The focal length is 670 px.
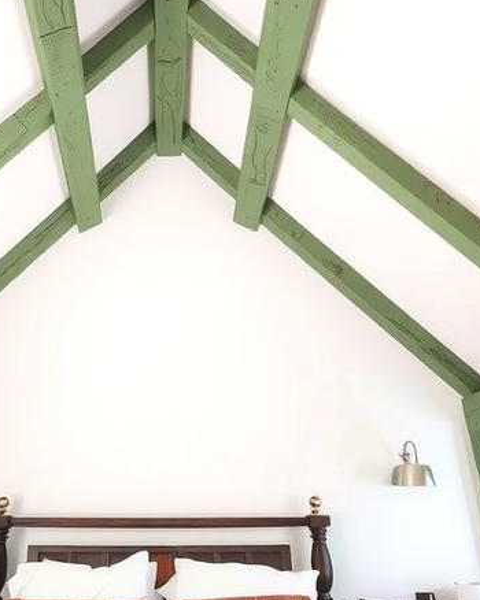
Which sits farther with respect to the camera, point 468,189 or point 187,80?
point 187,80

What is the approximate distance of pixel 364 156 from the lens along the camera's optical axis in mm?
2941

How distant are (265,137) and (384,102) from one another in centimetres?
76

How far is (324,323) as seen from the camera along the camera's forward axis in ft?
13.9

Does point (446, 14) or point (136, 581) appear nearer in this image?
point (446, 14)

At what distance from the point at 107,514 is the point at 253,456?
0.89m

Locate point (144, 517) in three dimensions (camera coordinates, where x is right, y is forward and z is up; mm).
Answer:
(-540, 3749, -1202)

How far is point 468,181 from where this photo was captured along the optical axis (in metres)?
2.74

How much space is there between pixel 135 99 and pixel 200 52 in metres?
0.53

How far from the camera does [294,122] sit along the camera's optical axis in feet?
10.7

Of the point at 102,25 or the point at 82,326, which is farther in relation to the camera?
the point at 82,326

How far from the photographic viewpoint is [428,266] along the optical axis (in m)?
3.40

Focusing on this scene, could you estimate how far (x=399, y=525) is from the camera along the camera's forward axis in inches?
155

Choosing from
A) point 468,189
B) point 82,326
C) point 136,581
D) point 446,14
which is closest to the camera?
point 446,14

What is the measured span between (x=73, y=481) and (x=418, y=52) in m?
2.84

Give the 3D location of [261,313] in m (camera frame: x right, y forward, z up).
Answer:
(0.12, 4.25, -0.08)

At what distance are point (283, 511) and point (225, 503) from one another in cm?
33

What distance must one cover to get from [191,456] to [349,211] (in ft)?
5.44

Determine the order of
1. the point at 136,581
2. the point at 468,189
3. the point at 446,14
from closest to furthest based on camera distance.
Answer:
the point at 446,14, the point at 468,189, the point at 136,581

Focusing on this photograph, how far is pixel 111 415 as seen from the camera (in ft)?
12.9

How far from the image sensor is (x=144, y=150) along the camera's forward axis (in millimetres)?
4311

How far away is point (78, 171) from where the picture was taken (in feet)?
11.6

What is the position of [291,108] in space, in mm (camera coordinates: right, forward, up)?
(231, 3065, 887)
